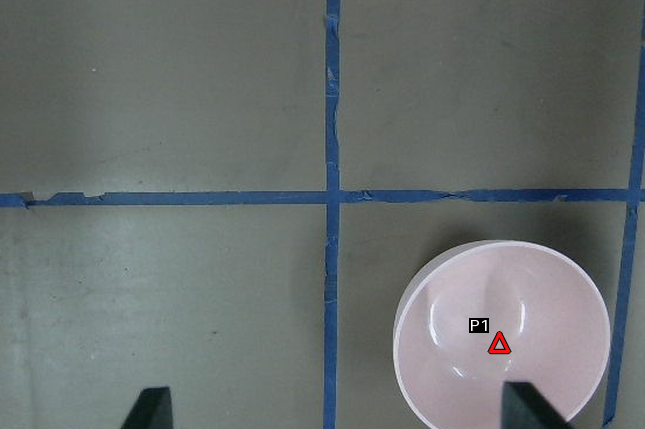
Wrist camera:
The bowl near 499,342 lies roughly 316 millimeters from the fingertips.
